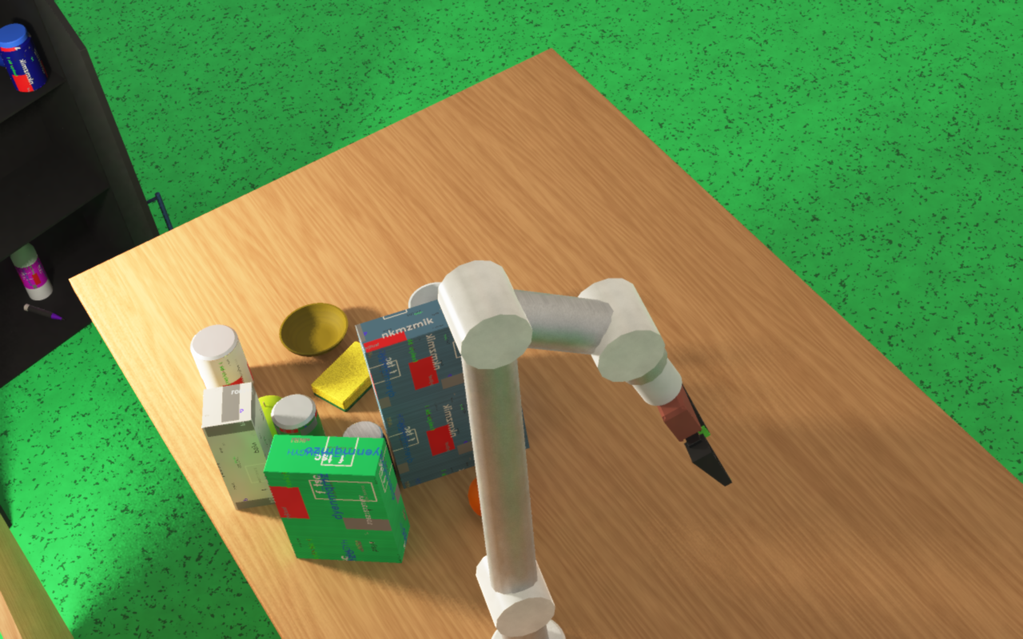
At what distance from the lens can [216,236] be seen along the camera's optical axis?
288.6 cm

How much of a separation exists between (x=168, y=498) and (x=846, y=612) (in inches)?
73.10

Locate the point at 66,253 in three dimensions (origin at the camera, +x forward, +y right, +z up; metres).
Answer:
(4.205, -1.117, 0.166)

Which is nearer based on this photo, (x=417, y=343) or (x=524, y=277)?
(x=417, y=343)

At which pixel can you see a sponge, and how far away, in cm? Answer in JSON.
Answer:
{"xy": [344, 379], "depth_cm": 259.0}

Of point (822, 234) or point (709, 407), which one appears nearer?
point (709, 407)

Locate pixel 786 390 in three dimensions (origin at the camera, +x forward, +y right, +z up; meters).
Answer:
(2.498, 0.410, -0.106)

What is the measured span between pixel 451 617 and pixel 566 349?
0.644 meters

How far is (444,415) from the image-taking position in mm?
2377

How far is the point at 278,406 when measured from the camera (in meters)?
2.440

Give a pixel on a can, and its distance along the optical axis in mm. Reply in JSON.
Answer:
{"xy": [220, 357], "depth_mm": 2543}

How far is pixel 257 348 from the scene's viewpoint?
8.837 feet

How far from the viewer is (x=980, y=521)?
2298 mm

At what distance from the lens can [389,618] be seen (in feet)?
7.589

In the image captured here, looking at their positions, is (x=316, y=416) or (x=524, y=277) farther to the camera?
(x=524, y=277)

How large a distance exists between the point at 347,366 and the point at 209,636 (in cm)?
103.2

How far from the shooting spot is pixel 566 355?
2.601 metres

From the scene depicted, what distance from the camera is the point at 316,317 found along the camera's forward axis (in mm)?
2709

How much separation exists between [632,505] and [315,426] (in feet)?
1.553
